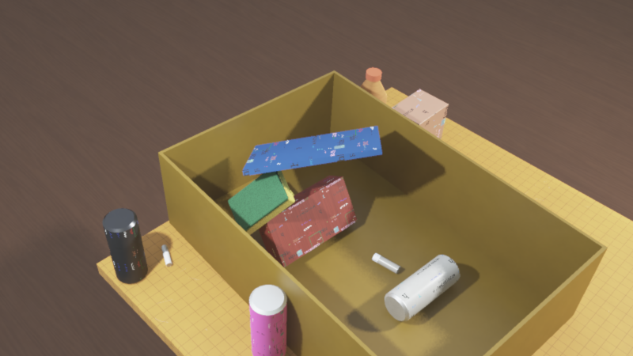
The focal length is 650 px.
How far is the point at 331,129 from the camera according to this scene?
1378mm

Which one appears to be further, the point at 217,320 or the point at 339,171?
the point at 339,171

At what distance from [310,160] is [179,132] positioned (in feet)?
5.55

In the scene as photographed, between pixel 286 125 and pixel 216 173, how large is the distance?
0.17m

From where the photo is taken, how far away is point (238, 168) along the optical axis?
1.25 m

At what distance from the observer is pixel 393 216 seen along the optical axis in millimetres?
1235

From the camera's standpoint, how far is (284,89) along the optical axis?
2881 millimetres

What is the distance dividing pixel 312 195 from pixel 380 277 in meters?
0.18

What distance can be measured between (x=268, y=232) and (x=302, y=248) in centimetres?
7.3

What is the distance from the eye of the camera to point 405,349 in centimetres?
102.2

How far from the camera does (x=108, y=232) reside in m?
1.01

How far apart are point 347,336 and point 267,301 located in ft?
0.44

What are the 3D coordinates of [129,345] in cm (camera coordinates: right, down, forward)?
(-54.4, 48.6, 190.0)

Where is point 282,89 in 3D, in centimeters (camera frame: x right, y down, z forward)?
(-15.2, -39.3, 288.0)

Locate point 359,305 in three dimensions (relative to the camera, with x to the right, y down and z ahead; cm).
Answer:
(7.1, 21.1, 108.0)

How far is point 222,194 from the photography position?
1255mm

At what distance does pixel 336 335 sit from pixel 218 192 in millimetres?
467

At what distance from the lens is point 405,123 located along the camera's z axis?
3.900 ft

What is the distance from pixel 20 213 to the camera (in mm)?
2266
